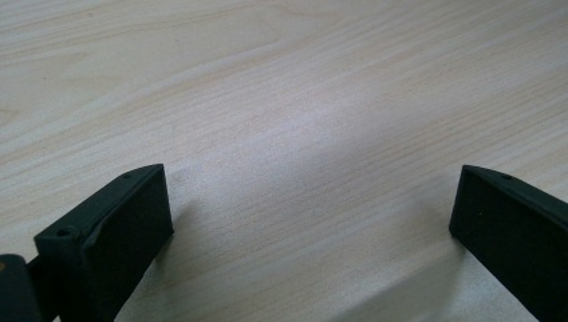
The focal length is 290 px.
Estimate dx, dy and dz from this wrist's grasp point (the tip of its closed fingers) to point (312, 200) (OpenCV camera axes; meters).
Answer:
(0.003, 0.010, 0.019)

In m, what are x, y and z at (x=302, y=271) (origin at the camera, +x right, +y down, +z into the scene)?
(0.007, 0.045, 0.119)

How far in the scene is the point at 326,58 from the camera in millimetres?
164

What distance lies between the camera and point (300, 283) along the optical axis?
117 millimetres

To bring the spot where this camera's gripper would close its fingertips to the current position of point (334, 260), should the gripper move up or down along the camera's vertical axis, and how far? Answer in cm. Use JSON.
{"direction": "down", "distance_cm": 3.4}

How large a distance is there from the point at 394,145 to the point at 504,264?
7.8 cm

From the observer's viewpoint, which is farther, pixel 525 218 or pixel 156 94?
pixel 156 94

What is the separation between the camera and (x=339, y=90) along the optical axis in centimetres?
15.6

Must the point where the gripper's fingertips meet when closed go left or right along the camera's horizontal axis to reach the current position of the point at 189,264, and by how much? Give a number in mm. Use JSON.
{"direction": "left", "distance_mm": 46}

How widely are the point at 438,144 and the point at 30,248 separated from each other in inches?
7.57

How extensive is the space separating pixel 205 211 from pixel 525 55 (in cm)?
19.6

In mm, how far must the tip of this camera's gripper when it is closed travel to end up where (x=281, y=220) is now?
26

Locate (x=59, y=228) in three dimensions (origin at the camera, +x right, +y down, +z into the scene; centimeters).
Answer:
(-4.8, 1.4, 6.2)

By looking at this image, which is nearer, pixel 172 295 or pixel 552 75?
pixel 172 295

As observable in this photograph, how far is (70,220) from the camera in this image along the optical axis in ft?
0.211

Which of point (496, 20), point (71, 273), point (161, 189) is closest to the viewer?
point (71, 273)

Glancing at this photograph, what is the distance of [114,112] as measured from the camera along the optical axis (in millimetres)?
152

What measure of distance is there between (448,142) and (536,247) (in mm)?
87

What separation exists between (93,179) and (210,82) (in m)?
0.076

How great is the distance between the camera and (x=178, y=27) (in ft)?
0.586

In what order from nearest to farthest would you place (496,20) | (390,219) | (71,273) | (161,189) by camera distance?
(71,273) → (161,189) → (390,219) → (496,20)

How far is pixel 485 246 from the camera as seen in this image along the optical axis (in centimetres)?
8.0

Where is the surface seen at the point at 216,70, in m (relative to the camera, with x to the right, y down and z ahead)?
(-0.039, -0.052, 0.165)

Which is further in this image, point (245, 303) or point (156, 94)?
point (156, 94)

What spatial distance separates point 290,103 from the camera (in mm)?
156

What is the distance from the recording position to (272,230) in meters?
0.127

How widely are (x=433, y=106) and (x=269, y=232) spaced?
0.108m
